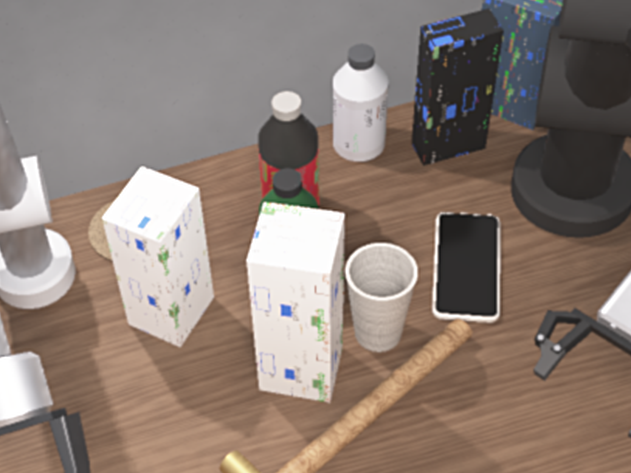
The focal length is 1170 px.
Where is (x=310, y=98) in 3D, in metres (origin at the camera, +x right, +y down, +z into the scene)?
(-0.010, -0.278, 2.380)

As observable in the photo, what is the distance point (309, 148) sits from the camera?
1266mm

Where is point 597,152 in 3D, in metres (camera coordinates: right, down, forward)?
(0.294, -0.087, 1.275)

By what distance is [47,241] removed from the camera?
126.9cm

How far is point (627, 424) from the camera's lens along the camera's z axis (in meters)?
1.20

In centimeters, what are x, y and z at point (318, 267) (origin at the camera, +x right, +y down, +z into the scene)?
(0.2, 2.8, 104.3)

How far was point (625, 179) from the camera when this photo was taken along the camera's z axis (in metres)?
1.35

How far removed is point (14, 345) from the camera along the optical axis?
1.26 meters

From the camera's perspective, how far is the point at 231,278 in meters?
1.32

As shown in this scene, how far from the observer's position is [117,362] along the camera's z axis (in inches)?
49.20

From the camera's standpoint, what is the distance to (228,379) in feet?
4.05

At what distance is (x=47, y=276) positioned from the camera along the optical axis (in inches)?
50.33
